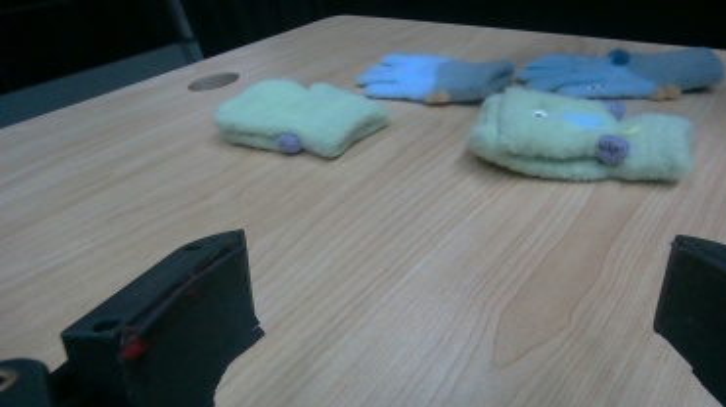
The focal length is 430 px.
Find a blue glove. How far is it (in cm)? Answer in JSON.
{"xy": [431, 79], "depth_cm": 33.3}
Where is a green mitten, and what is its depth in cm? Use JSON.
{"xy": [286, 118], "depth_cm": 28.2}
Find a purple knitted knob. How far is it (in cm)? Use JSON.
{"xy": [611, 145], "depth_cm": 21.5}
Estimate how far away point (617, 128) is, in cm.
22.9
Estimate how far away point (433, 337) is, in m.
0.157
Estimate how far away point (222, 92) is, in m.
0.393
